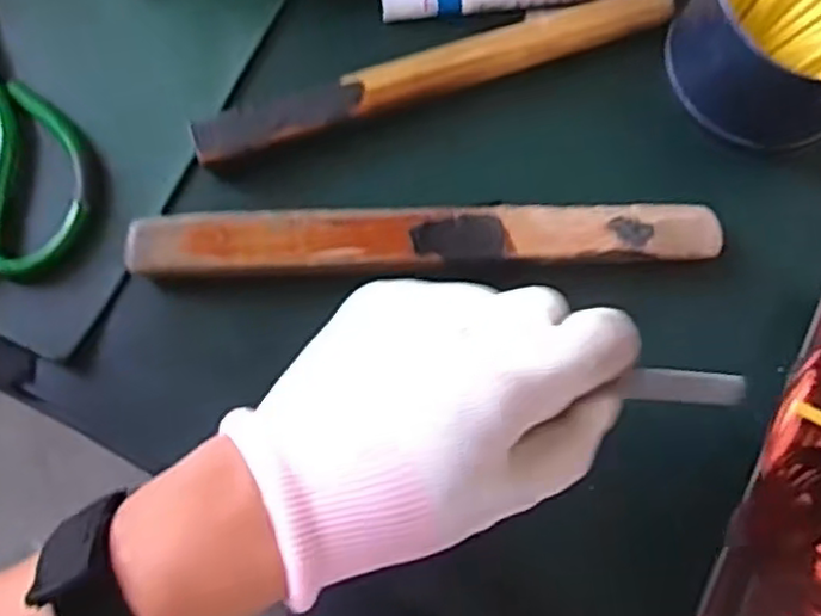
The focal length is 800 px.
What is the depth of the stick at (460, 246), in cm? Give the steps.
Edge pixels: (125, 246), (722, 234)
Real span: about 28.4 cm
Span in the image = sqrt((722 - 125)^2 + (246 - 234)^2) = 597 px
Depth = focal length * real span / span in the image = 800 * 28.4 / 597 = 38.1 cm
